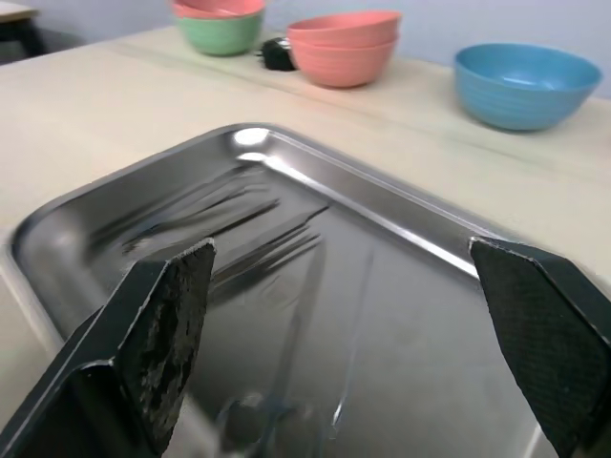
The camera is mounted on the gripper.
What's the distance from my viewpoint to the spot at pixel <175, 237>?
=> About 234 millimeters.
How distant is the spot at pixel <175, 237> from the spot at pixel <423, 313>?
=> About 153 millimeters.
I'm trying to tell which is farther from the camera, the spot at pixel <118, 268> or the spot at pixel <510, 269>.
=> The spot at pixel <118, 268>.
